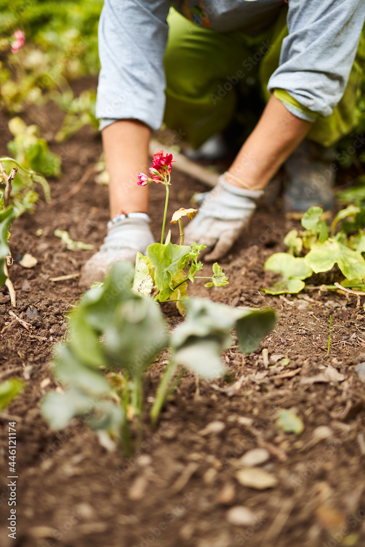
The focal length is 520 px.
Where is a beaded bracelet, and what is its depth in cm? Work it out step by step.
Position in the image: (127, 216)
Edges: (108, 222), (147, 214)
Apparent size = √((147 − 108)² + (222 − 214)²) = 40 px
Actual size ≈ 7.0 cm
Depth = focal length × actual size ÷ apparent size = 520 × 7.0 ÷ 40 = 91.0 cm
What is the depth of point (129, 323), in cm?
53.3
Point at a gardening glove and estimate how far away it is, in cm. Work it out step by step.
Position in the image: (221, 217)
Edges: (201, 244), (243, 188)
Apparent size = √((243 − 201)² + (244 − 188)²) = 70 px
Actual size ≈ 12.5 cm
Depth = focal length × actual size ÷ apparent size = 520 × 12.5 ÷ 70 = 92.9 cm
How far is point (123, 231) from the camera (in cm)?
89.6
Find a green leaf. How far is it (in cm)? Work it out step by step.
Position in the image: (215, 334)
Edges: (172, 350), (273, 312)
Apparent size = √((273 − 172)² + (350 − 312)²) = 108 px
Actual size ≈ 11.6 cm
Depth = focal length × actual size ÷ apparent size = 520 × 11.6 ÷ 108 = 55.9 cm
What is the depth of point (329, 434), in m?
0.597
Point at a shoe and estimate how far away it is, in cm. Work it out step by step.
Position in the image: (310, 178)
Edges: (301, 211), (317, 144)
Apparent size = √((317 − 301)² + (211 − 144)²) = 69 px
Actual size ≈ 14.8 cm
Depth = focal length × actual size ÷ apparent size = 520 × 14.8 ÷ 69 = 111.5 cm
